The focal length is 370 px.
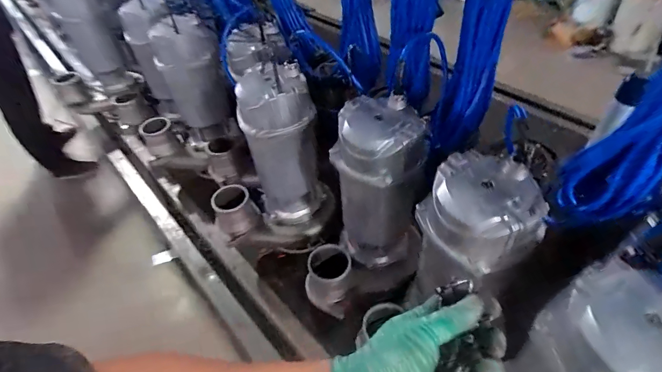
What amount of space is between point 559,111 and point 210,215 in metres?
1.120

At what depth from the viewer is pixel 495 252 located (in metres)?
0.408

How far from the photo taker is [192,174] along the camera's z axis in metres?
1.016

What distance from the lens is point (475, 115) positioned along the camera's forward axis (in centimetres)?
54.6

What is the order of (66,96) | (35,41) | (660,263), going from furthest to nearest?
(35,41)
(66,96)
(660,263)

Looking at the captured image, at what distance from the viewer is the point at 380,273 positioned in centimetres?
69.3

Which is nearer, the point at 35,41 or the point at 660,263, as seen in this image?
the point at 660,263

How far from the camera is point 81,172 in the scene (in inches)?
93.70

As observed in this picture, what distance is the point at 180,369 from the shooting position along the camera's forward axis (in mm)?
348

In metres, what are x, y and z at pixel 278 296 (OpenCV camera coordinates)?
(-0.113, 0.236, 0.796)

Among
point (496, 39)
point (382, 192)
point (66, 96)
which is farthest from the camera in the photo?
point (66, 96)

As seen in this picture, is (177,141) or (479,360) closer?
(479,360)

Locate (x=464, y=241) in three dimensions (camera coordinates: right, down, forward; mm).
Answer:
(149, 61, 411)

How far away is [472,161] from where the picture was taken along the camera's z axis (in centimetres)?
45.2

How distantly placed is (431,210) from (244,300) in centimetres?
49.7

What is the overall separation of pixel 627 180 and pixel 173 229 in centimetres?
90.5

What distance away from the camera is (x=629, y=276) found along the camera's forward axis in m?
0.334

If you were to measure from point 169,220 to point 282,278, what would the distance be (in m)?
0.366

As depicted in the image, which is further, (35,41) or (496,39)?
(35,41)

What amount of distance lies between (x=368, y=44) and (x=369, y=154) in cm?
29.2

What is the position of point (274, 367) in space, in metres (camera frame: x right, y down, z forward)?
(-0.049, 0.159, 0.327)

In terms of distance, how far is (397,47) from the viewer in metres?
0.568

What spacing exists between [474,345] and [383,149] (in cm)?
26.7
